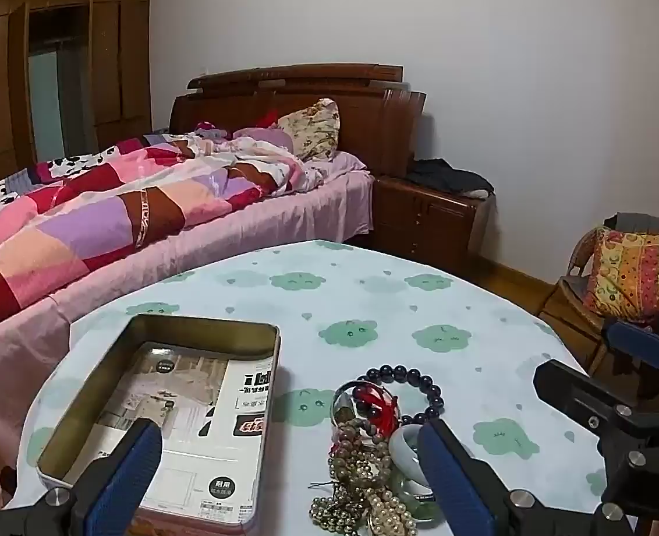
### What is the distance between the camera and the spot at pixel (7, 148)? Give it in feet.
6.4

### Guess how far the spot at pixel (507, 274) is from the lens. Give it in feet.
6.1

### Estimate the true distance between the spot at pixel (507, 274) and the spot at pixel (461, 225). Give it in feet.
1.8

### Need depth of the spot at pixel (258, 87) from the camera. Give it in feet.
7.2

